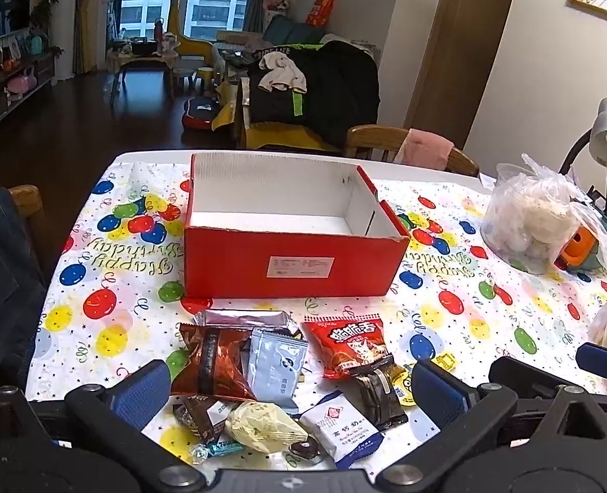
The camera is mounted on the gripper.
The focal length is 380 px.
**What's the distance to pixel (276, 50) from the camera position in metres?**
2.16 m

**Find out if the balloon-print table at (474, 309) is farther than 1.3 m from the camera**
no

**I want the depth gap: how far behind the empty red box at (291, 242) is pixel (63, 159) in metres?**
1.70 m

